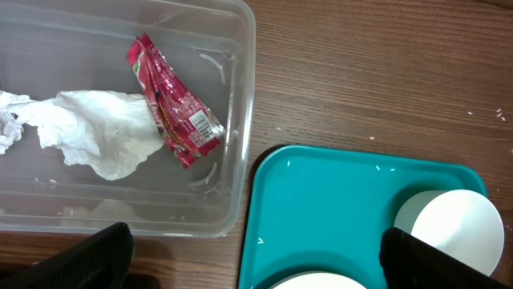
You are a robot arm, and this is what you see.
On the horizontal interval spanning the centers of the red-and-white crinkled wrapper and the cup, which end, right or left, is the cup at?
right
From the camera's view, which side of the cup should I push, right or left, to slide it away from the red-and-white crinkled wrapper?
left
After a quarter turn clockwise of the image, which of the cup or the red-and-white crinkled wrapper lies closer to the left edge?
the cup
